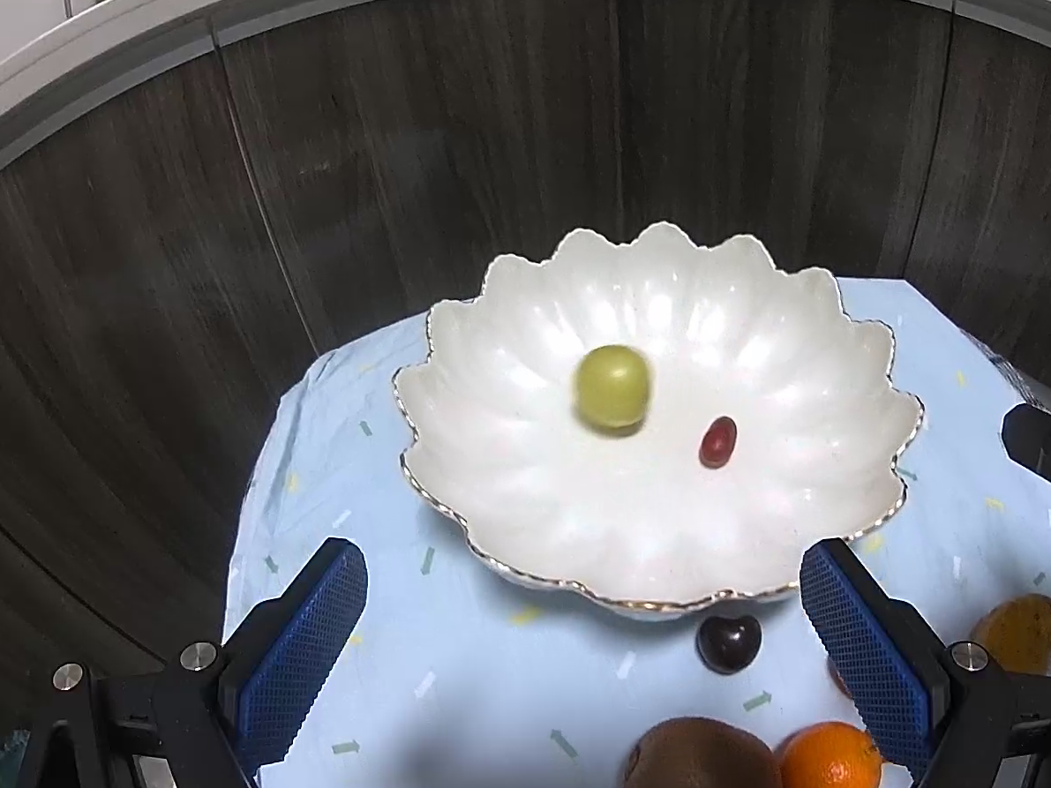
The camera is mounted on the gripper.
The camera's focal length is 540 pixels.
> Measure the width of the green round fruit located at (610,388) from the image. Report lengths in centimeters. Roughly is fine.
About 5 cm.
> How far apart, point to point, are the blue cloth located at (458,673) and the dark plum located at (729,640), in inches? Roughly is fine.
That's roughly 5 in.
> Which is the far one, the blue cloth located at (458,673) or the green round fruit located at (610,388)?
The green round fruit is more distant.
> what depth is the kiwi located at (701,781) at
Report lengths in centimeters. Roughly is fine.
Somewhere near 15 cm.
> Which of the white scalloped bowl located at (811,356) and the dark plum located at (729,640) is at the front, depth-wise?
The dark plum, I think.
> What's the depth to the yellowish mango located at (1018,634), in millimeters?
I'd say 177 mm.
